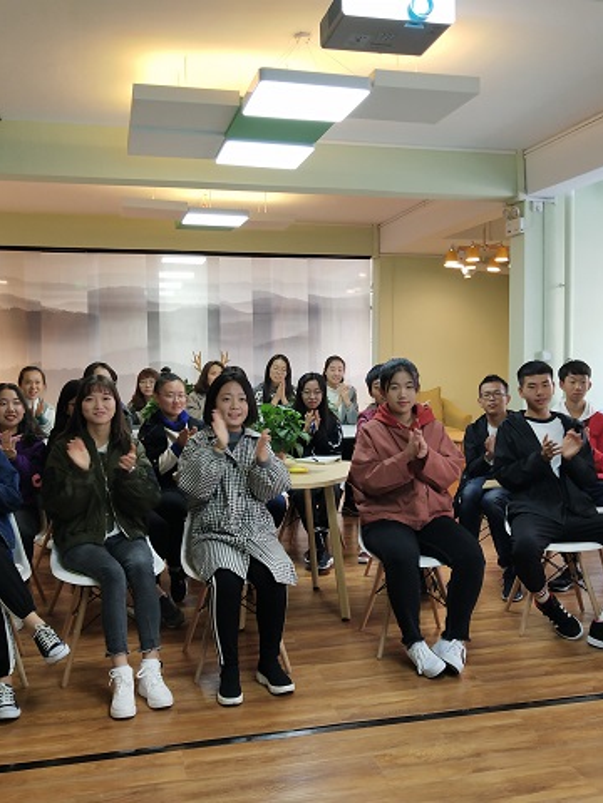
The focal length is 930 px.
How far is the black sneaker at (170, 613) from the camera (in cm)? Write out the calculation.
Opposite edges: (166, 594), (170, 629)
Actual size across the line of sight ≈ 17.9 cm
Size in the image = sqrt((170 - 166)^2 + (629 - 594)^2) = 35 px
Depth = focal length * actual size / size in the image = 930 * 17.9 / 35 = 475.6 cm
